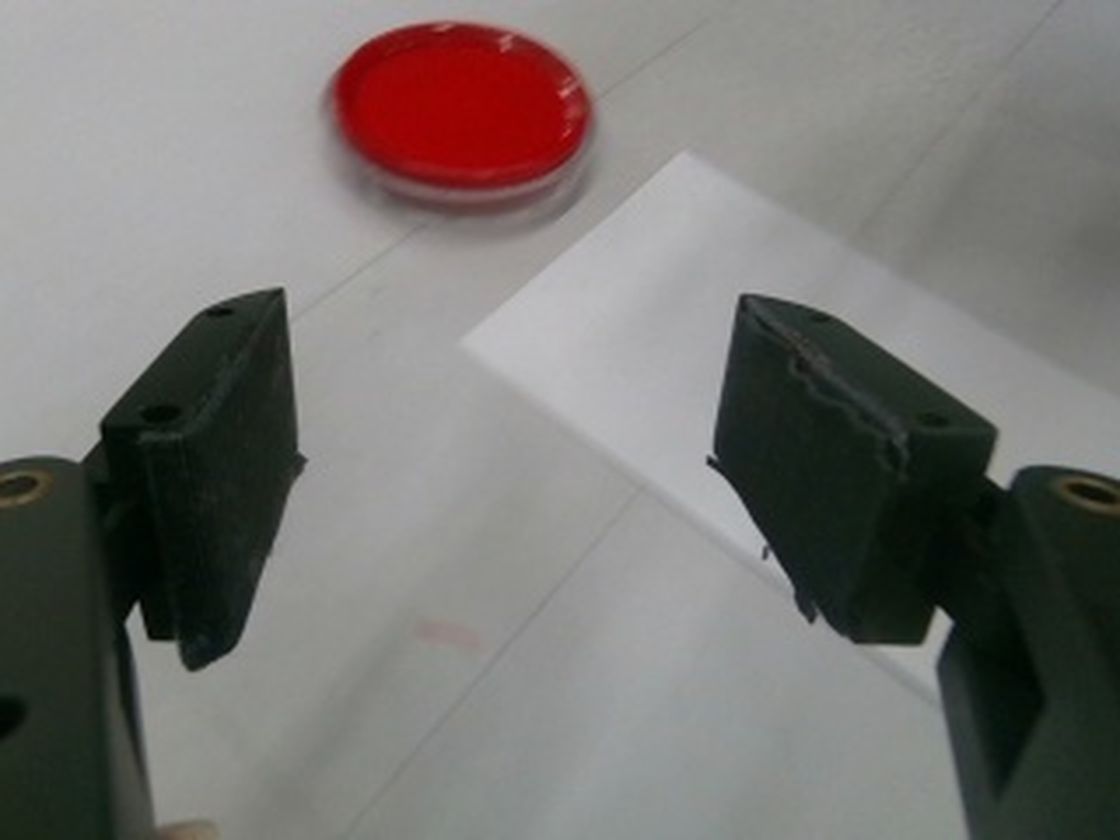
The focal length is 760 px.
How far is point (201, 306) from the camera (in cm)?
19.2
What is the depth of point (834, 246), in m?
0.218
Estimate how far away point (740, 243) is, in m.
0.216
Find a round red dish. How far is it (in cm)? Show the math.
Location: (460, 99)
Edge pixels: (333, 95), (590, 119)
Apparent size = √((590 - 333)² + (119 - 95)²) = 258 px
True size ≈ 7.5 cm
Depth = focal length × true size / apparent size = 760 × 7.5 / 258 = 22.1 cm
